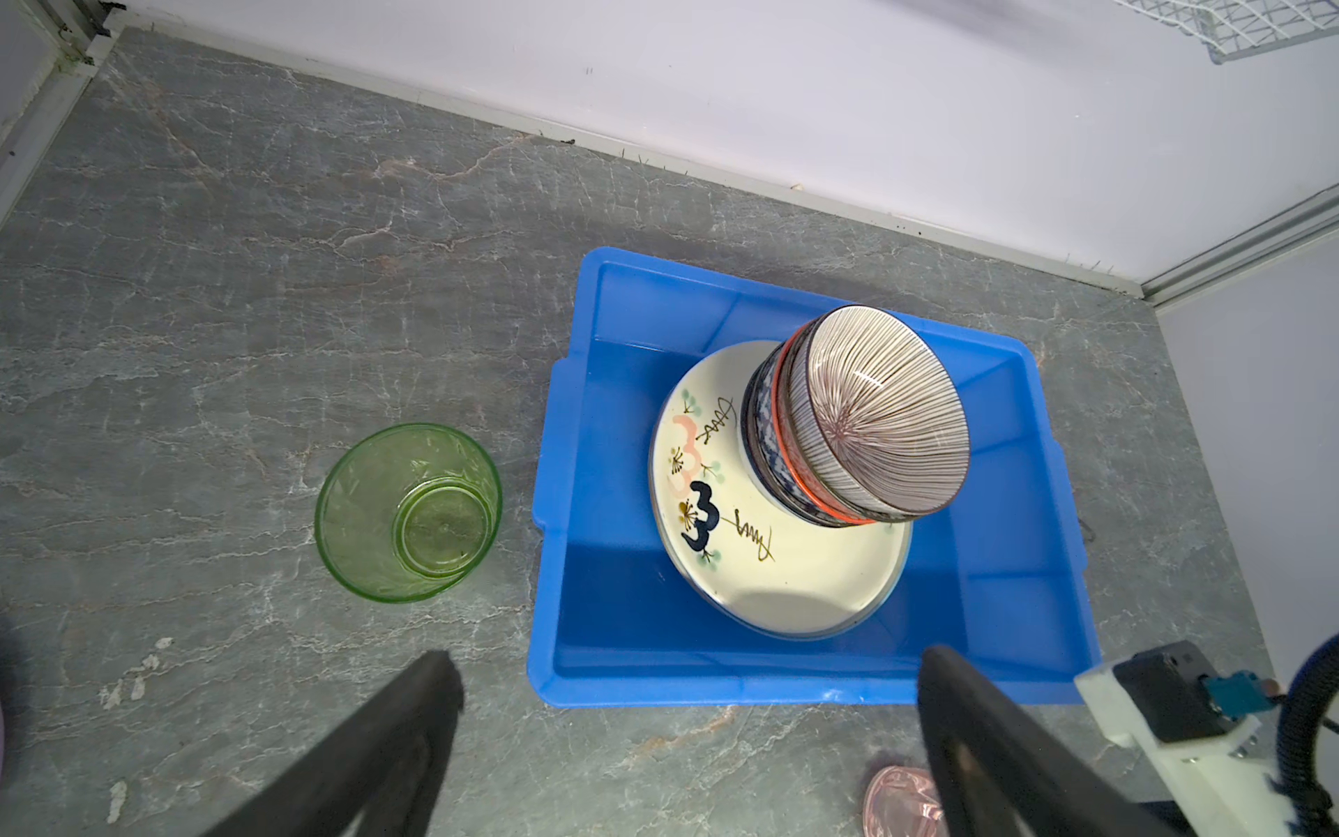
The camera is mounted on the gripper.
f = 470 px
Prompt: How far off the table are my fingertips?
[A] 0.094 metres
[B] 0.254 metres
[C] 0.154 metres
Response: B

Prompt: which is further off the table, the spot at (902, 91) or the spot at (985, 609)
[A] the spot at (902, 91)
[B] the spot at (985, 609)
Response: A

